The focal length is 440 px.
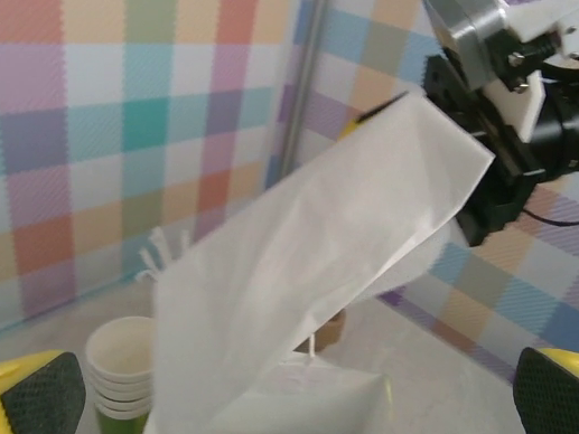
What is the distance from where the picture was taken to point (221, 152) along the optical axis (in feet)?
2.974

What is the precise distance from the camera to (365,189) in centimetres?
19.0

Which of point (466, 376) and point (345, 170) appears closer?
point (345, 170)

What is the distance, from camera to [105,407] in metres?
0.496

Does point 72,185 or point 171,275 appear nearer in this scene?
point 171,275

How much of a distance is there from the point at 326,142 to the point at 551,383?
3.111ft

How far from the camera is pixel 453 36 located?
0.186 metres

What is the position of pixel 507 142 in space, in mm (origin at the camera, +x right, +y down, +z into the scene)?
(112, -38, 222)

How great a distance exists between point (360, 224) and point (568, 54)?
0.115m

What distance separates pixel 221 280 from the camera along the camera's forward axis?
218 millimetres

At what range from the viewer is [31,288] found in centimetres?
70.8

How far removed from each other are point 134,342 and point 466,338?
2.235 ft

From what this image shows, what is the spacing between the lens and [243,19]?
78.2cm

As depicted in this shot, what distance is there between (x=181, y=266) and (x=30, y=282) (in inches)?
23.06

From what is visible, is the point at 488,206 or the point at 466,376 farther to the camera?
the point at 466,376

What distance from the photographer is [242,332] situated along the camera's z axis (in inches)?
7.80

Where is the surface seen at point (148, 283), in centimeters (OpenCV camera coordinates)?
(-26.9, 12.7, 84.3)
